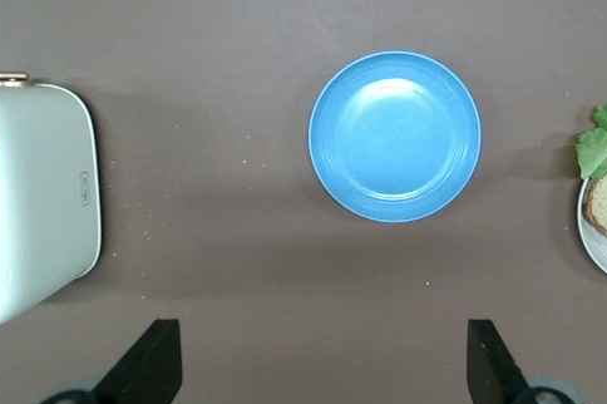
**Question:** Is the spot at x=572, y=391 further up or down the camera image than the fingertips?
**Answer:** Down.

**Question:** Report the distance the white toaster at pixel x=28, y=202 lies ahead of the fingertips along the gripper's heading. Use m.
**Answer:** 0.278 metres.

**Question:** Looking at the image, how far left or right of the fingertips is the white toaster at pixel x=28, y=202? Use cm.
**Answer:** Left by 29.2 centimetres.

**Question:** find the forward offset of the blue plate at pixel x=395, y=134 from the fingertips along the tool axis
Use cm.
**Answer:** 41.8 centimetres.

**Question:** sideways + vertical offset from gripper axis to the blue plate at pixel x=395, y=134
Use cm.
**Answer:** Right by 5.6 centimetres / up by 3.8 centimetres.

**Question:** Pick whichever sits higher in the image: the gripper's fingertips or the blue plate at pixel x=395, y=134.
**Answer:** The blue plate at pixel x=395, y=134.

